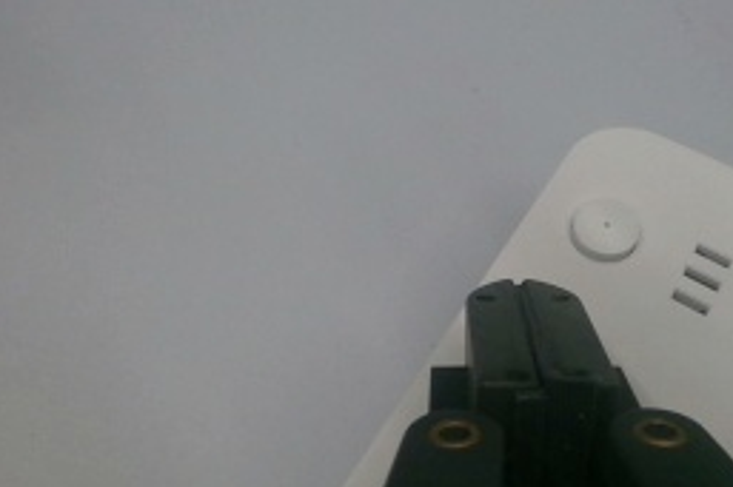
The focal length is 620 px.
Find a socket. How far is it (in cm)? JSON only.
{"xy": [705, 263], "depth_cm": 13.1}
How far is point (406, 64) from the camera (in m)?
0.199
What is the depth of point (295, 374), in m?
0.152
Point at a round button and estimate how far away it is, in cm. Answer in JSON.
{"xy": [603, 229], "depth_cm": 13.3}
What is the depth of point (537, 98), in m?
0.194
